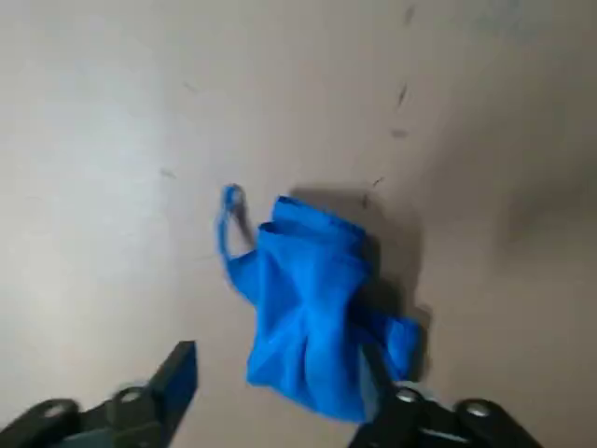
Need to know how much deeper the surface at column 93, row 350 is than the surface at column 522, row 262. Tell me briefly.
=> I'd say 0.103 m.
So how far away from us is the surface at column 579, row 295 in this picture? Tell me briefly.
=> It's 0.201 m away.
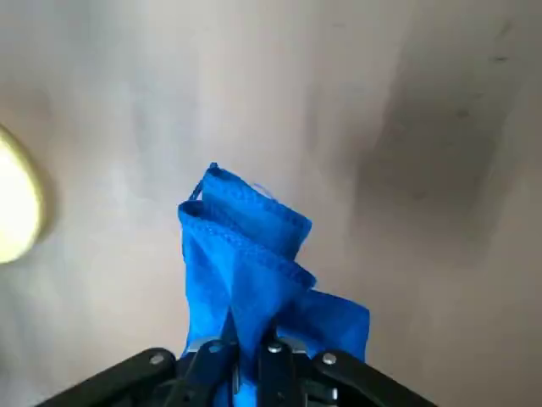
Need to know how much deeper the surface at column 431, row 82 is than the surface at column 324, row 353. Tell me briefly.
=> I'd say 0.152 m.
So how far away from us is the surface at column 53, row 374 in this picture? Tell me briefly.
=> It's 0.464 m away.
